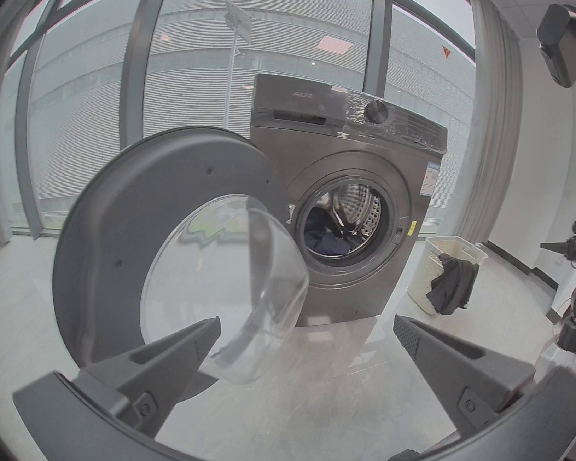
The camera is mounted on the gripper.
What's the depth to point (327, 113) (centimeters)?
I'd say 36.3 cm.
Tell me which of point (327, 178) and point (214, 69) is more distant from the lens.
That's point (214, 69).
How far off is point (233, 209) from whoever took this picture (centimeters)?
Close to 23.8 cm.
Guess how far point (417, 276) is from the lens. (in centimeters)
83.4 cm or so.
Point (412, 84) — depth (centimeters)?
That's 93.3 cm.
